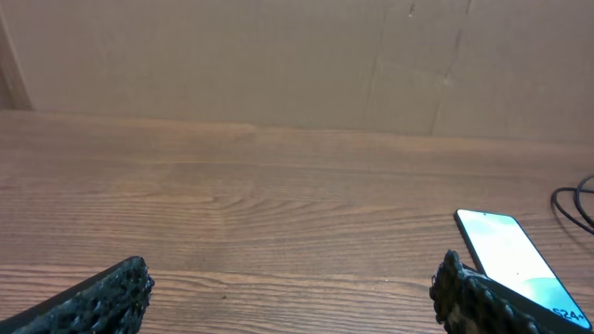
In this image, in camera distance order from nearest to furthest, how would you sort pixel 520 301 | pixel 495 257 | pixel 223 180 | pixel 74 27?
1. pixel 520 301
2. pixel 495 257
3. pixel 223 180
4. pixel 74 27

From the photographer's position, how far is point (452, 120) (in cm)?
62.5

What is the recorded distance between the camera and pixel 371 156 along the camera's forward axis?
1.734 ft

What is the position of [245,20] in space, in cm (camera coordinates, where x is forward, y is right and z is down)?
(52.8, -9.0, -25.8)

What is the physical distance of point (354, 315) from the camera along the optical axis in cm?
26.6

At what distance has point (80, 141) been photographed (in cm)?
50.4

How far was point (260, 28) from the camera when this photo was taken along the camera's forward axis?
0.535 m

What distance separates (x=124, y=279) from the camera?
3.24 inches

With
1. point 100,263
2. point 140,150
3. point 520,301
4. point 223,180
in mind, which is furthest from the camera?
point 140,150

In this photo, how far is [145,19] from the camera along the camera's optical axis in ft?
1.722

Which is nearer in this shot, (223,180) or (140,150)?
(223,180)

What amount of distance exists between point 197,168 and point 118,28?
309 mm

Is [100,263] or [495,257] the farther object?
[495,257]

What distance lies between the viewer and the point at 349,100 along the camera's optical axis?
0.602m

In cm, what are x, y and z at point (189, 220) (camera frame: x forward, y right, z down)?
(35.6, -12.7, 6.3)

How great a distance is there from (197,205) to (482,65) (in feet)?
1.873

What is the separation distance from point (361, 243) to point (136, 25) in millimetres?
525

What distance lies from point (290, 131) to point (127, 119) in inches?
12.75

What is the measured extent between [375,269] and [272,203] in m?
0.152

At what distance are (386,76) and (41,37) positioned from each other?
2.081ft

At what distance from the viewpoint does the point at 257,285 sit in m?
0.286

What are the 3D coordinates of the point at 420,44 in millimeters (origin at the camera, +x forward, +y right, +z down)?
(553, 228, -226)
